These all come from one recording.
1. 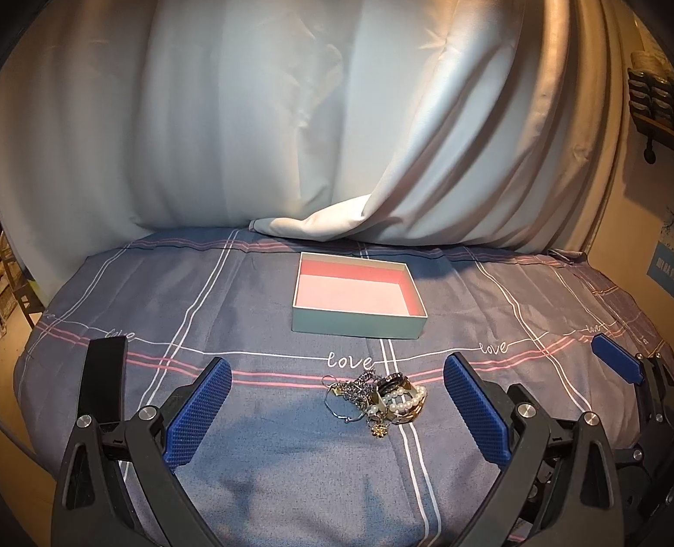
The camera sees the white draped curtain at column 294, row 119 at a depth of 45.9 cm.
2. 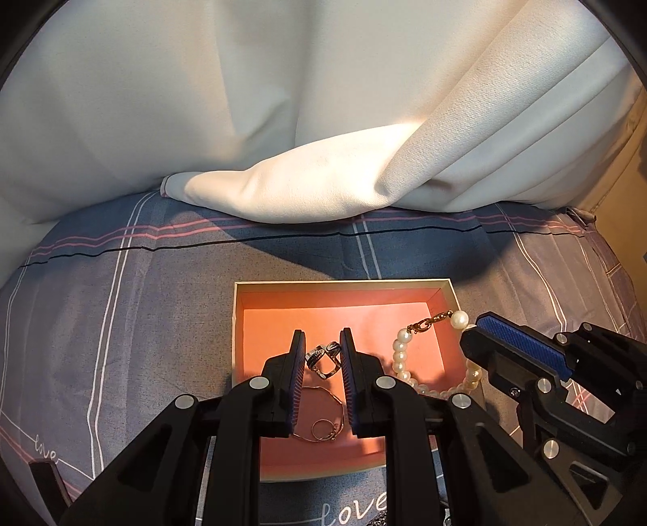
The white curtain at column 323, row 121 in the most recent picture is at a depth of 20.2 cm.
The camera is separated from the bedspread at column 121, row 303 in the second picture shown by 20.8 cm.
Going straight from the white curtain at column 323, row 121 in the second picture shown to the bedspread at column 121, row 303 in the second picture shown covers 28.5 cm.
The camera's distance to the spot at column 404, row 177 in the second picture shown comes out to 13.6 cm.
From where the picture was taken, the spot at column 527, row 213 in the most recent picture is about 38.1 cm away.
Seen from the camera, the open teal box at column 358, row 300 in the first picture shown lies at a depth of 45.9 cm.
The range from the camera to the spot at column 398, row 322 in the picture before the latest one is 37.3 cm.
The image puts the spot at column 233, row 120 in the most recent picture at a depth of 22.3 cm.
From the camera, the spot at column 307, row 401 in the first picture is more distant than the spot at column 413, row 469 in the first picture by 7.1 cm.
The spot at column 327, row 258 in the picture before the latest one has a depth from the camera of 47.9 cm.
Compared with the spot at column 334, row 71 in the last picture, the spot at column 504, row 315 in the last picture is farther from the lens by 9.9 cm.
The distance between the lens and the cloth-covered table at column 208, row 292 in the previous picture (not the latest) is 43.0 cm.
